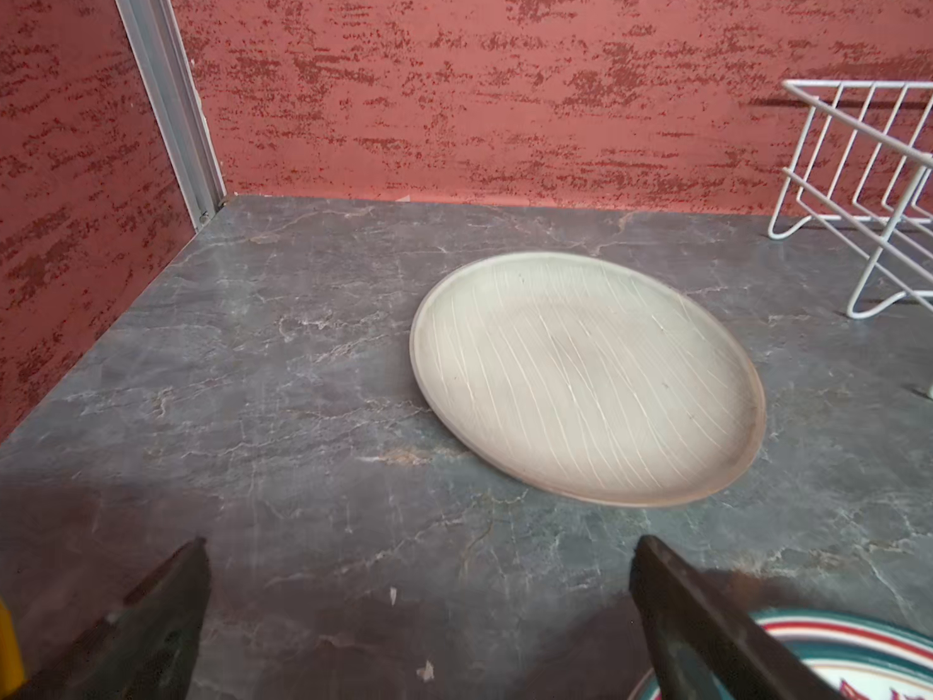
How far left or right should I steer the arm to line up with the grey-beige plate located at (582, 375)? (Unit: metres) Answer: 0.102 m to the right
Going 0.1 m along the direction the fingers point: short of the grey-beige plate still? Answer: yes
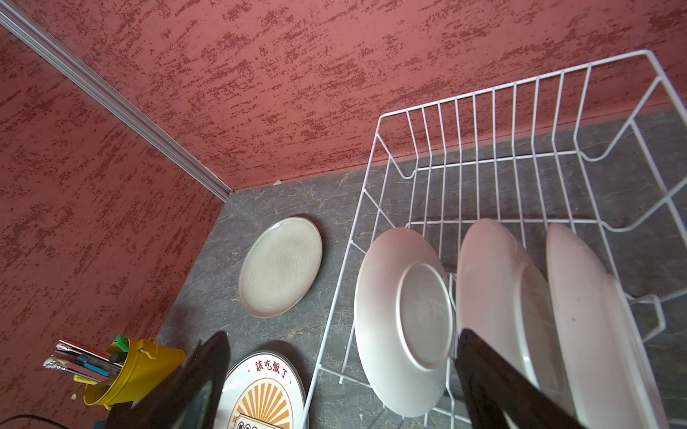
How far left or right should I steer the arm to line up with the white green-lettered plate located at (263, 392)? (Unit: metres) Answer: 0.123 m to the left
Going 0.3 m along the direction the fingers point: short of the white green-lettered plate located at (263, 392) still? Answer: no
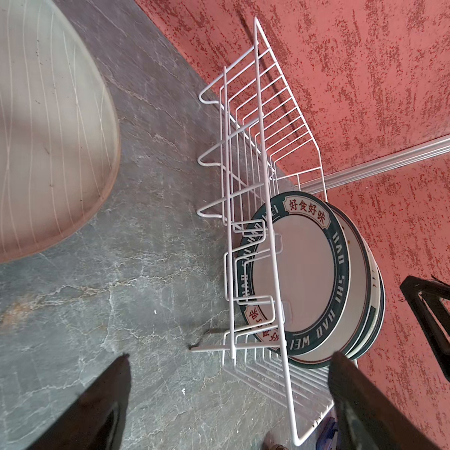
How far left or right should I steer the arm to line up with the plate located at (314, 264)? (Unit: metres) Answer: 0.095 m to the right
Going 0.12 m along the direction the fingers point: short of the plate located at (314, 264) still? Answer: yes
